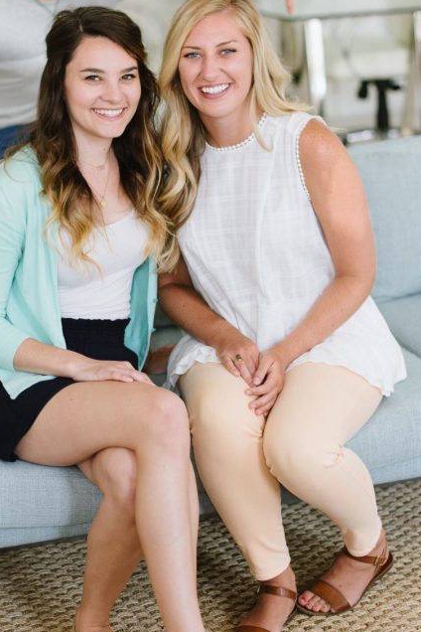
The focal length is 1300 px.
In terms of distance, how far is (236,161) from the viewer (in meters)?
2.39

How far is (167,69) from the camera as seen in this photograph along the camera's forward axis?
2.35m

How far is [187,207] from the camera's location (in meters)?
2.39

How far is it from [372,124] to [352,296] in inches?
161

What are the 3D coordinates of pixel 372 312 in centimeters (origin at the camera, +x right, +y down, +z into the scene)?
(31, -1, 247)

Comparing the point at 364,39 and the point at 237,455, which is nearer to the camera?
the point at 237,455

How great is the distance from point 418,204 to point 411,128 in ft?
7.53

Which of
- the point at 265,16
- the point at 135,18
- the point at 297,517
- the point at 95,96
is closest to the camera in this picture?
the point at 95,96

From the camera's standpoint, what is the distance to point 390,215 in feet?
9.25

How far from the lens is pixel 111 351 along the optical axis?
229cm

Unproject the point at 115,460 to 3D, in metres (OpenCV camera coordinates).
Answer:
(-0.15, 0.23, 2.07)

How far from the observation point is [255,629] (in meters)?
2.24

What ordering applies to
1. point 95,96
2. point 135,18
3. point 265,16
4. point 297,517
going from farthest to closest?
1. point 135,18
2. point 265,16
3. point 297,517
4. point 95,96

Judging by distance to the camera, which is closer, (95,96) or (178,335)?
(95,96)

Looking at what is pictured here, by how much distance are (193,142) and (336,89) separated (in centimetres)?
419

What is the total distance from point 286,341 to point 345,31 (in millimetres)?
3802

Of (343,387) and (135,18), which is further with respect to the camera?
(135,18)

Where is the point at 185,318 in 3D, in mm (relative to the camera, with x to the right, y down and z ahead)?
(-48, 5, 2439)

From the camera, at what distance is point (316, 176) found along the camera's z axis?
2.35m

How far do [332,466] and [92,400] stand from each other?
42 centimetres

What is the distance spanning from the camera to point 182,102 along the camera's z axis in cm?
239

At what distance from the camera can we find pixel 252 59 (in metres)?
2.35

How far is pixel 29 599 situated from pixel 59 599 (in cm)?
6
